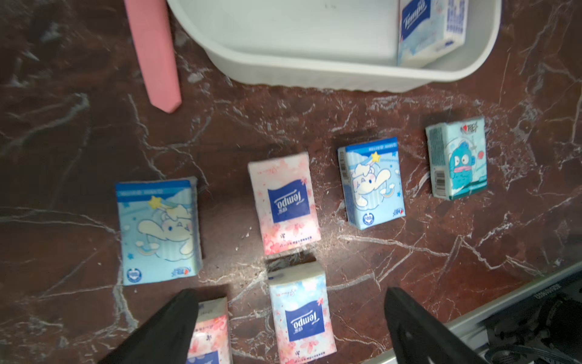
What would you say the width of the pink pack at pixel 279,176 is? A rough figure will do.
Answer:
approx. 0.05 m
What is the longest dimension of the pink pack at pixel 279,176? A rough figure will do.
Answer:
approx. 0.07 m
the depth at the long pink plastic utility knife at pixel 142,24? A rough figure will do.
Answer:
approx. 0.16 m
What depth would a depth sensor at the camera report for the pink pack at pixel 279,176? A rough figure will do.
Answer:
approx. 0.17 m
How far does the camera sit from the white plastic rounded-rectangular tub at pixel 304,43? A rough figure will do.
Answer:
approx. 0.19 m
